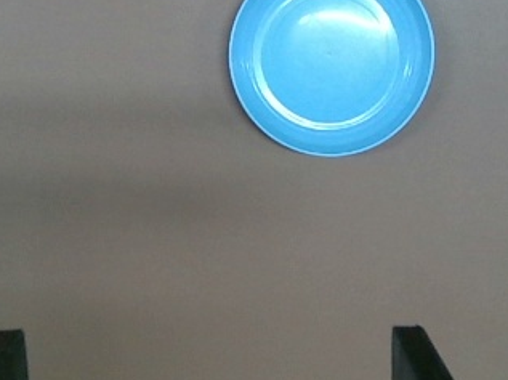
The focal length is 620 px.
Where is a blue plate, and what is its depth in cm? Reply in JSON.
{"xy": [332, 36], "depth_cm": 61.3}
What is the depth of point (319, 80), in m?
0.620
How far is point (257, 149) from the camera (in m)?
0.637
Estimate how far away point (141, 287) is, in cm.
66.3
